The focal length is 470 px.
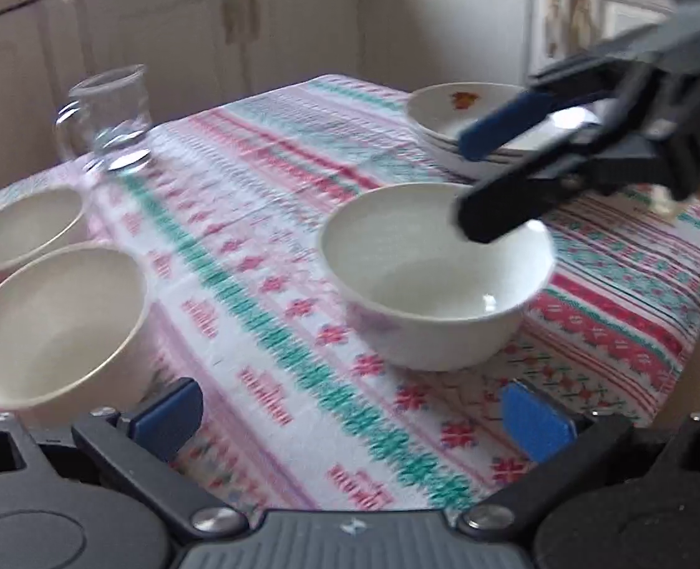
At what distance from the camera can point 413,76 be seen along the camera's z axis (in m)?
1.152

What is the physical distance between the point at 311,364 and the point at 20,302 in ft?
0.543

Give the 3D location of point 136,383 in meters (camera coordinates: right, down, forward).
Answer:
(-0.095, 0.045, 0.190)

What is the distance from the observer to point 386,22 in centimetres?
113.1

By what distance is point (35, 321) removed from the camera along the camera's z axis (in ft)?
0.701

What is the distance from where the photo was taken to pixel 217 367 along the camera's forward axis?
0.230 metres

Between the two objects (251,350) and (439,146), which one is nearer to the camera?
(251,350)

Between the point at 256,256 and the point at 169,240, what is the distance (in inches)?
3.04

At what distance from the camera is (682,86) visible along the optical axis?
10.0 cm

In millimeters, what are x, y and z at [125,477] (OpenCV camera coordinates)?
(-40, 34, 71)

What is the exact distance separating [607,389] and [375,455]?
0.117m

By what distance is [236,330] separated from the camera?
251 millimetres

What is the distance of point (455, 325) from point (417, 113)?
306 millimetres

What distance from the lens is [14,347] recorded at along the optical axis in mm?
198

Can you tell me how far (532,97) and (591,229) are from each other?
14.6cm

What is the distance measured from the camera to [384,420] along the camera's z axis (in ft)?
0.661

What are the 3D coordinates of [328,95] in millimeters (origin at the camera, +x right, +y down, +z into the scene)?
(-29, -251, 585)

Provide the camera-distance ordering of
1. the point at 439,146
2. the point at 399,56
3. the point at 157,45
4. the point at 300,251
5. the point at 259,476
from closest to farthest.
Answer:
the point at 259,476
the point at 300,251
the point at 439,146
the point at 157,45
the point at 399,56

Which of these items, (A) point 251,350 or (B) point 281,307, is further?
(B) point 281,307

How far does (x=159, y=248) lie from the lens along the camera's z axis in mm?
319

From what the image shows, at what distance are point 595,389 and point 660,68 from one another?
149mm

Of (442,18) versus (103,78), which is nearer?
(103,78)

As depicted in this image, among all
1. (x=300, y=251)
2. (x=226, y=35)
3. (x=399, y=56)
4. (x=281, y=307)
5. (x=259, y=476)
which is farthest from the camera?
(x=399, y=56)
